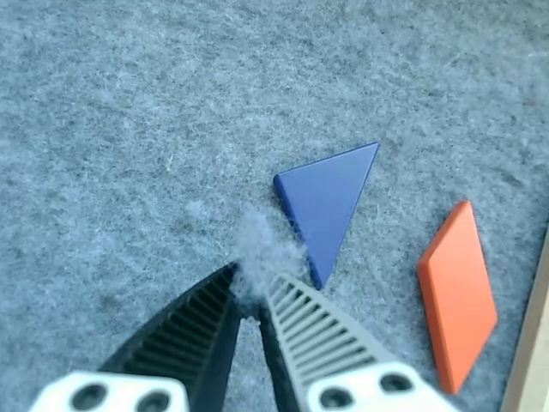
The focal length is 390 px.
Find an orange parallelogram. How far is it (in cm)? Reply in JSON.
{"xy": [456, 296], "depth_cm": 14.4}
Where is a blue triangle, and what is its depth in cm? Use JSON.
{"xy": [326, 202], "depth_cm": 14.6}
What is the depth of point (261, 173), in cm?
15.3
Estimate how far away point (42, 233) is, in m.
0.137
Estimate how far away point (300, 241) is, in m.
0.145
